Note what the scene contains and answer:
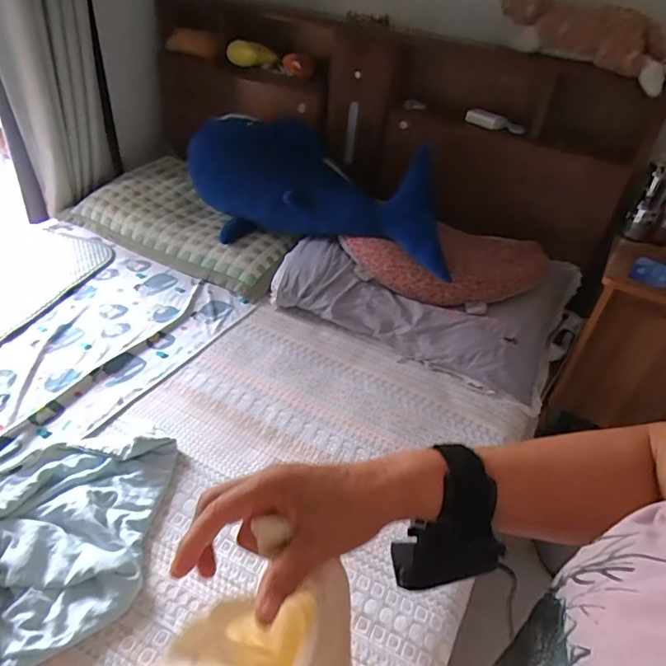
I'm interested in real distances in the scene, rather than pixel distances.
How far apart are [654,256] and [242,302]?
979 millimetres

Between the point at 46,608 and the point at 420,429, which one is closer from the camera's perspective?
the point at 46,608

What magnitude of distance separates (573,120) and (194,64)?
109.2 centimetres

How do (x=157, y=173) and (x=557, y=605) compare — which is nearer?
(x=557, y=605)

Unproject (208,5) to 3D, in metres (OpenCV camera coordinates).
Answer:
(-0.332, -0.877, 1.322)

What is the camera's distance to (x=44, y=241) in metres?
1.418

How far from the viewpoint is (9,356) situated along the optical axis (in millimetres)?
1077

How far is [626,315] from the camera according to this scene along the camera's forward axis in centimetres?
107.4

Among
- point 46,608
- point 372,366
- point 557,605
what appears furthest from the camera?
point 372,366

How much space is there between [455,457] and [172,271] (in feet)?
3.915

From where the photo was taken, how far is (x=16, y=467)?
86.6cm

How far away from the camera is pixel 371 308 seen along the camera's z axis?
1186 mm

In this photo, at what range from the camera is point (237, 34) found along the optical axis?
4.483 feet

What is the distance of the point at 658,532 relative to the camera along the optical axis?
0.853ft

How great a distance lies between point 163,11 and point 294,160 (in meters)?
0.622

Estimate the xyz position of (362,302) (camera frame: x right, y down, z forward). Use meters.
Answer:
(0.071, -0.073, 1.199)

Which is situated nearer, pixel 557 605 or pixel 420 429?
pixel 557 605

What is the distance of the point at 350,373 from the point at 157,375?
1.407 ft

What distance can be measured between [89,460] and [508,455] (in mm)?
777

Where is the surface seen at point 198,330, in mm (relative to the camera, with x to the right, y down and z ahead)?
(-327, -5, 1198)

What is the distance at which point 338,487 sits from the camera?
297 millimetres

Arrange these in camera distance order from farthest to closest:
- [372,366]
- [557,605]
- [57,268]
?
[57,268]
[372,366]
[557,605]

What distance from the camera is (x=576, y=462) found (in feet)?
1.092
